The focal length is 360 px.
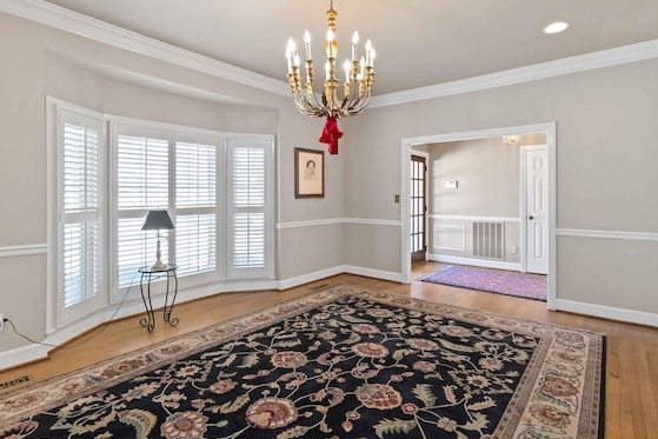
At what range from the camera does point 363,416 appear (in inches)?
90.2

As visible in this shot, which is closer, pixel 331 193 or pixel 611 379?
pixel 611 379

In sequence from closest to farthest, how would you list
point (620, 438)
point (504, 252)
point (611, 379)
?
point (620, 438)
point (611, 379)
point (504, 252)

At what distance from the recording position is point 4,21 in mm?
2863

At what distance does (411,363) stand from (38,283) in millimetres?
3186

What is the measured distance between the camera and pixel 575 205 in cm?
412

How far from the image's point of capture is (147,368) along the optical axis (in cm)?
296

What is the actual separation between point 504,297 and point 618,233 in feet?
5.12

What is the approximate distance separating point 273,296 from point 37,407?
9.15ft

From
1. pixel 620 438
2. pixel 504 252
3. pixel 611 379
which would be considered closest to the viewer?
pixel 620 438

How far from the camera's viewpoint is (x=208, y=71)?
14.0ft

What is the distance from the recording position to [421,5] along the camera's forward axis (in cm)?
288

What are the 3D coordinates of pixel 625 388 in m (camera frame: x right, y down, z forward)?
(2.11, 1.20, 2.57)

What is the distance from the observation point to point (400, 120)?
555 cm

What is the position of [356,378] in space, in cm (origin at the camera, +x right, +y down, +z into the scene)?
(21, 118, 275)

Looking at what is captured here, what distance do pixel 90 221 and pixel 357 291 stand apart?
3293mm

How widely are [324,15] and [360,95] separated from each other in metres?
0.97

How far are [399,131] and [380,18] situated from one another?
8.45ft

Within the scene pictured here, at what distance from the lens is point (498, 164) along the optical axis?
21.8 feet

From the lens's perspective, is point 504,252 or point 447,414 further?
point 504,252

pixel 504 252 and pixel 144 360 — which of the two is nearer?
pixel 144 360

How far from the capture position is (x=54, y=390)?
8.72 ft

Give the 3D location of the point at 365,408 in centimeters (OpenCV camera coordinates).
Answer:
(24, 121, 236)
